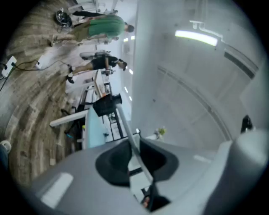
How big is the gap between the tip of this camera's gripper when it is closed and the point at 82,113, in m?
0.758

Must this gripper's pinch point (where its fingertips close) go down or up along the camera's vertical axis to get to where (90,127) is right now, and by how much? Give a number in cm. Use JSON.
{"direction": "down", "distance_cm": 12.5}

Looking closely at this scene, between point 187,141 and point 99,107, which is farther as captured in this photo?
point 187,141

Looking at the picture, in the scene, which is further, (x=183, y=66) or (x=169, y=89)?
(x=169, y=89)

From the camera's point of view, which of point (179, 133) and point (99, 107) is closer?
point (99, 107)

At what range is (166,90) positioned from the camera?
8.934ft

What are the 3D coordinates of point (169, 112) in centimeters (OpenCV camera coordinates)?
(166.9, 21.2, 283.3)

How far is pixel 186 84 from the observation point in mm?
1753

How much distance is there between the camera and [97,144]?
19.88 inches

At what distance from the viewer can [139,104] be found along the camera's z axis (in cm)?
377.2

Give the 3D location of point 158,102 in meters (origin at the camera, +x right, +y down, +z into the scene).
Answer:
(1.307, -0.273, 3.433)

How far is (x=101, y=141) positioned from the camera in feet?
2.011

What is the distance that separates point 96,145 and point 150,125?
408.0 cm

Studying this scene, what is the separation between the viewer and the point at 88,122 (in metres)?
0.496

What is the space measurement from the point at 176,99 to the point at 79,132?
3.265 meters

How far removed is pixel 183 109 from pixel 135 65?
2.651m

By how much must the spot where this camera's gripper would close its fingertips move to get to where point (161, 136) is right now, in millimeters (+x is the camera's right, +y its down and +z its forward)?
(355, 353, 703)

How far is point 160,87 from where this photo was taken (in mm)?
3010

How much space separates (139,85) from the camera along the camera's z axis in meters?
3.024

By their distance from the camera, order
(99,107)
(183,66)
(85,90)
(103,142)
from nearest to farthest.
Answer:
(103,142) → (99,107) → (183,66) → (85,90)

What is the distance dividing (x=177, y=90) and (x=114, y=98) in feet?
7.901

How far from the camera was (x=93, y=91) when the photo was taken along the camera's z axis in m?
2.330

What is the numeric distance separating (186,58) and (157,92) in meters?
2.130

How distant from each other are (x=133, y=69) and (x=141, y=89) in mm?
1085

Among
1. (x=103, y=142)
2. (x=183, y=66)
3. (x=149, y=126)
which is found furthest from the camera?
(x=149, y=126)

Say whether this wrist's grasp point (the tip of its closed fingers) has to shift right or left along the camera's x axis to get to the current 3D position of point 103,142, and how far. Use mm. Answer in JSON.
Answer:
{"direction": "left", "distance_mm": 394}

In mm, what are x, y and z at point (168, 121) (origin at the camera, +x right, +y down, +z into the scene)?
(1708, 722, 2991)
